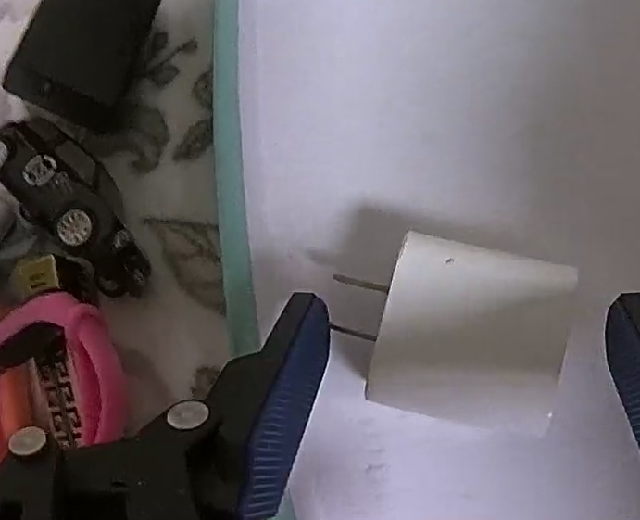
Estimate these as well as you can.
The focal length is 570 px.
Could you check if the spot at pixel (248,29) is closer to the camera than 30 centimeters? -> Yes
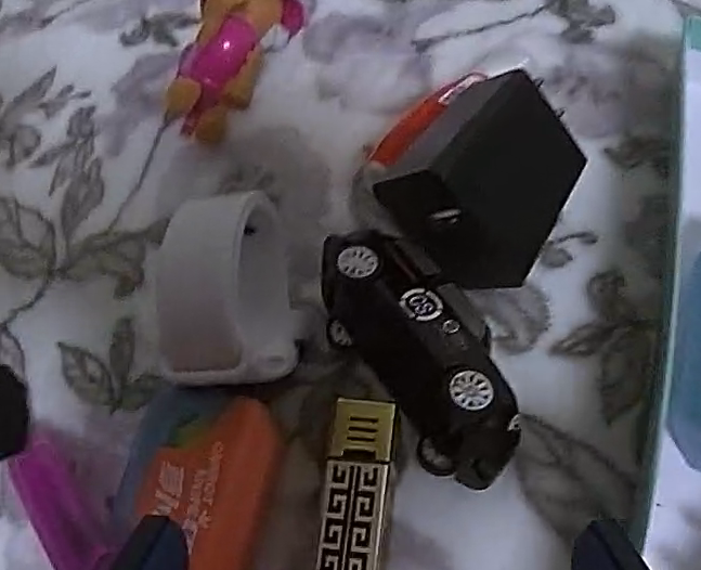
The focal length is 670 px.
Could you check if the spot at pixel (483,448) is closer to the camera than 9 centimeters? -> No
